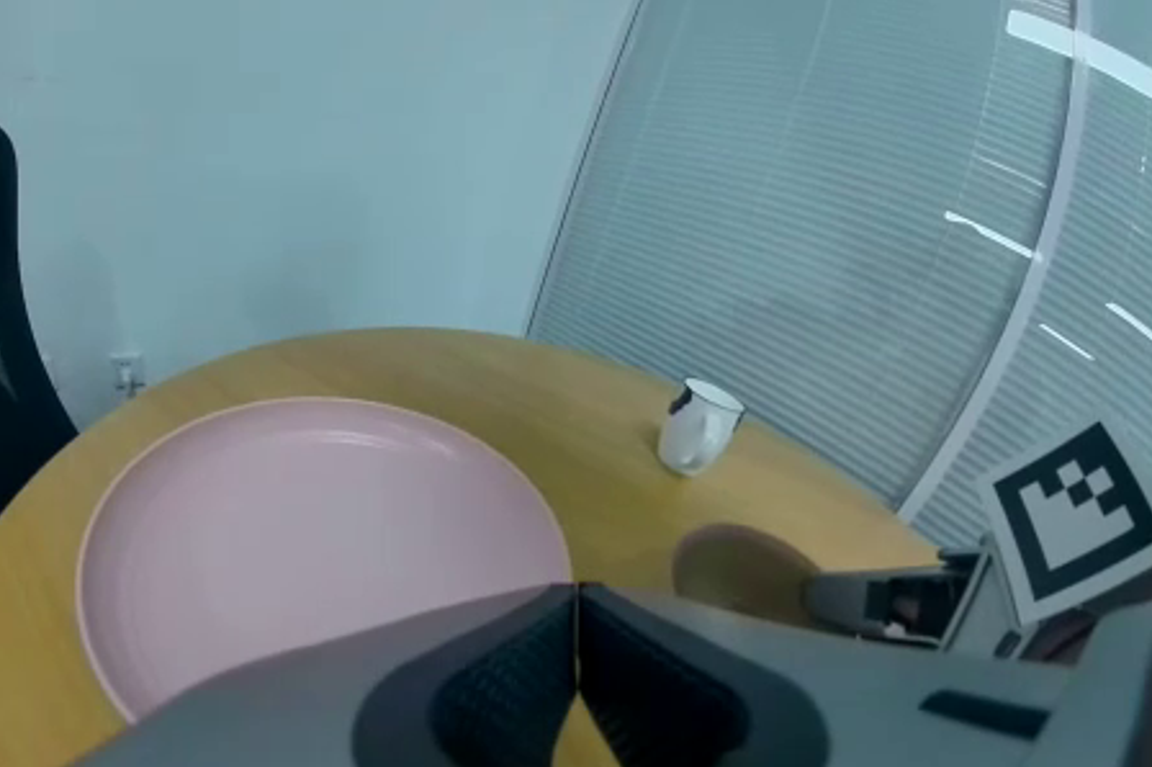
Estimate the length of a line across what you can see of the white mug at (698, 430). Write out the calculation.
Real span ≈ 6.8 cm
Opposite edges: (669, 414), (725, 445)
Span in the image = √((725 - 669)² + (445 - 414)²) = 64 px
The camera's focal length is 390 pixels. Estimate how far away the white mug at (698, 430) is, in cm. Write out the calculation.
Depth = focal length · real span / span in the image = 390 · 6.8 / 64 = 41.4 cm
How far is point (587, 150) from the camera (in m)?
1.020
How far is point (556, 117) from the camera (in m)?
0.968
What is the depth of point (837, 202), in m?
0.635
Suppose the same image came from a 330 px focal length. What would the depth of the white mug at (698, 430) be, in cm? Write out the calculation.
Depth = focal length · real span / span in the image = 330 · 6.8 / 64 = 35.1 cm
